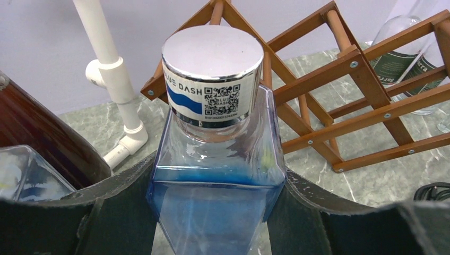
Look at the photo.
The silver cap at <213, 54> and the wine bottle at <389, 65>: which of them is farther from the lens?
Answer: The wine bottle is the more distant one.
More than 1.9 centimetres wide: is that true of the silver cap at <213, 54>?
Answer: Yes
